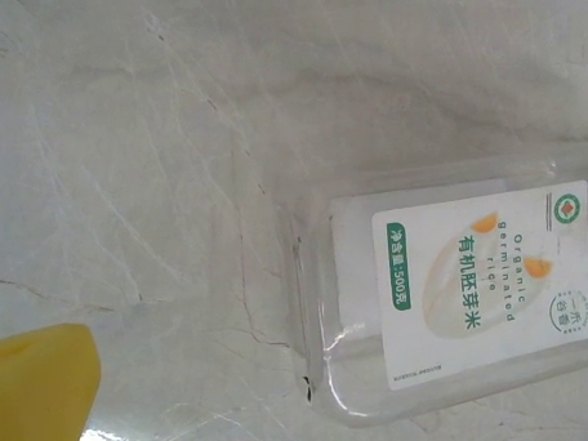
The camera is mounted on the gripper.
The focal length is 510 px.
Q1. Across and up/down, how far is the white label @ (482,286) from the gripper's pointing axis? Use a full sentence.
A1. The alignment correction needed for the white label @ (482,286) in the tool frame is 4.8 centimeters right and 4.6 centimeters down.

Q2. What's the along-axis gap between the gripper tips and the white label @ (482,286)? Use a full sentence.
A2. In the gripper's forward direction, the gap from the tips to the white label @ (482,286) measures 7.2 centimeters.

